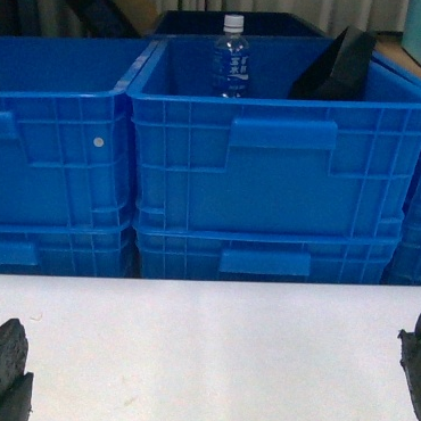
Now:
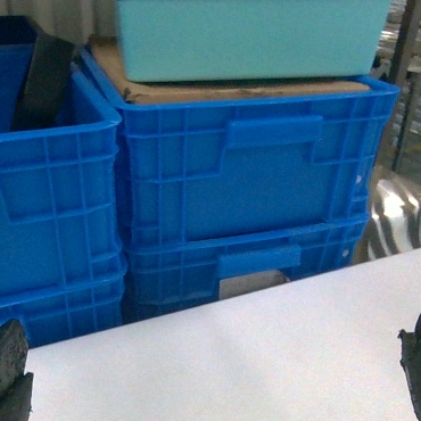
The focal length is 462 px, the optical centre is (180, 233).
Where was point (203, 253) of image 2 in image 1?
out of view
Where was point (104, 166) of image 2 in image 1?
[417, 142]
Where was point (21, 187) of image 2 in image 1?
[348, 146]
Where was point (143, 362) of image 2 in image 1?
[410, 317]
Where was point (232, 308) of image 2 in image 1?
out of view
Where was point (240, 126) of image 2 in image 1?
out of view
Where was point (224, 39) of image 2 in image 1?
out of view
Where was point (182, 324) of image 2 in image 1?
out of view
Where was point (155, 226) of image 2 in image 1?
out of view
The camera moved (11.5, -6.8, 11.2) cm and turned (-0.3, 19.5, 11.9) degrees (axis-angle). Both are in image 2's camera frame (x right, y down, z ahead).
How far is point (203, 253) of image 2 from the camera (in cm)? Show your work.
Match in image 1: out of view, so can't triangulate
Depth ≈ 52.2 cm
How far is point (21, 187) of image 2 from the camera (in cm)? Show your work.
Match in image 1: (348, 146)
Lens distortion: small
Corrected for the turn = (348, 146) rotated by (0.3, -19.5, -11.9) degrees = (165, 133)
Disparity in x = 165 - 21 = 144 px
Pixels from centre = 165 - 180 = -15 px
Depth = (focal length × move right - pixels from centre × move ahead) / disparity = (462 × 11.5 - (-15) × 11.2) / 144 = (5313 - (-168)) / 144 = 5481 / 144 = 38.1 cm
